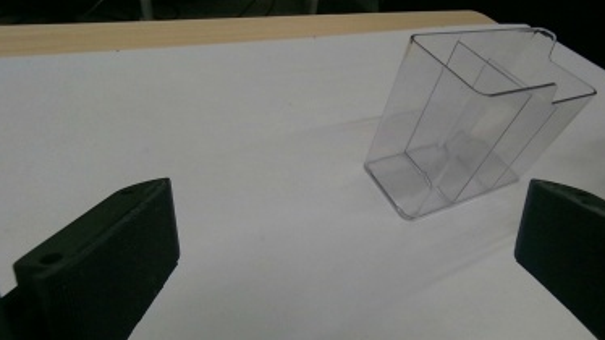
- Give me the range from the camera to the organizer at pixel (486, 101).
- Depth: 171 mm.
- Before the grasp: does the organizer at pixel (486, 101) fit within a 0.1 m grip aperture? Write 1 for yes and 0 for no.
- 0
